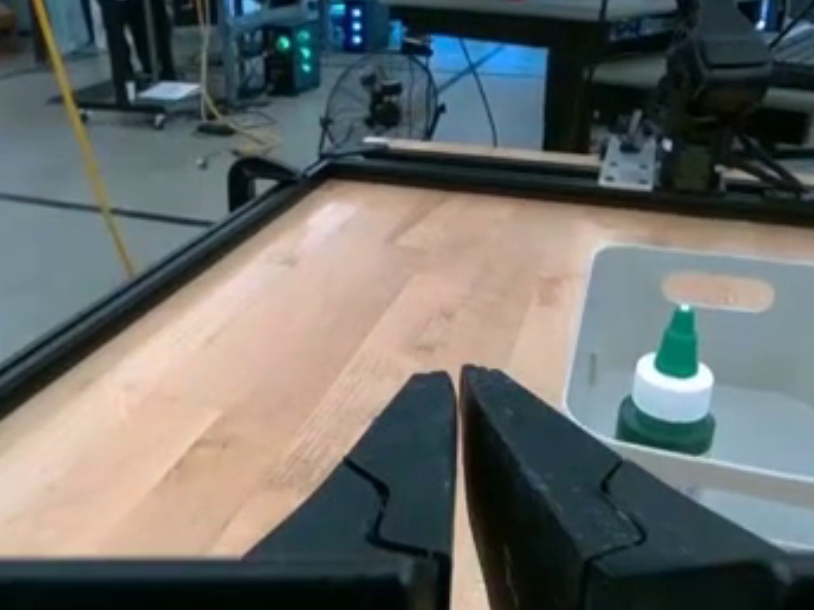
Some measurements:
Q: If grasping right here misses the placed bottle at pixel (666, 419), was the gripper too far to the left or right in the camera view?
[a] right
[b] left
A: [b]
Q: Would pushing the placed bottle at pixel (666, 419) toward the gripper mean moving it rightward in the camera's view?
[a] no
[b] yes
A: [a]
